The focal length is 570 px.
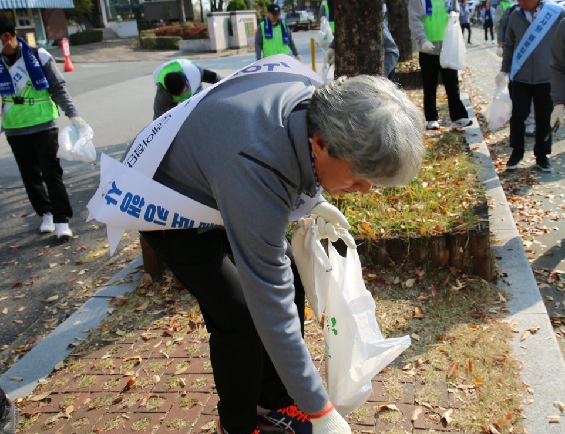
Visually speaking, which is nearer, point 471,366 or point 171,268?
point 171,268

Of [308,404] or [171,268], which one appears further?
[171,268]

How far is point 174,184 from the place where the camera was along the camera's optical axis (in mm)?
2066

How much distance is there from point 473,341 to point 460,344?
0.27 feet

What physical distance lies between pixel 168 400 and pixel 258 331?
133 centimetres

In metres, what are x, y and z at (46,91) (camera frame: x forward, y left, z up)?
(5.16, 2.09, 1.12)

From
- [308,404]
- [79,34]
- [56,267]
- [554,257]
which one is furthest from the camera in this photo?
[79,34]

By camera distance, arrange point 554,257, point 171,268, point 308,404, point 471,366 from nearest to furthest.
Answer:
point 308,404 → point 171,268 → point 471,366 → point 554,257

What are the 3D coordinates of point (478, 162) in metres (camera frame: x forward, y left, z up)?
(5.51, -1.93, 0.54)

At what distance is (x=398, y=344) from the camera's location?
7.49 feet

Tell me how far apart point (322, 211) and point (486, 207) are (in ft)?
6.56

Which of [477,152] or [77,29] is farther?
[77,29]

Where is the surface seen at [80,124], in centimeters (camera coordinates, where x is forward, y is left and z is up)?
(546, 191, 88)

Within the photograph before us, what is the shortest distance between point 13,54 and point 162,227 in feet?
12.4

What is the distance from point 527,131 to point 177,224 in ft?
21.5

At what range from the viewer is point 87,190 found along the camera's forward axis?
22.2 feet

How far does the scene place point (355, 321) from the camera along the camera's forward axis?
2.32 meters

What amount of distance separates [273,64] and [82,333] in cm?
246

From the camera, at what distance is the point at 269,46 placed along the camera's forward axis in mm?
8703

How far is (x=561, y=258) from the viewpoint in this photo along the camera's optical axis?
4.18m

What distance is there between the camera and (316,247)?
7.70 feet

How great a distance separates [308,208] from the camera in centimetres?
223

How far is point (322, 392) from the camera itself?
74.5 inches
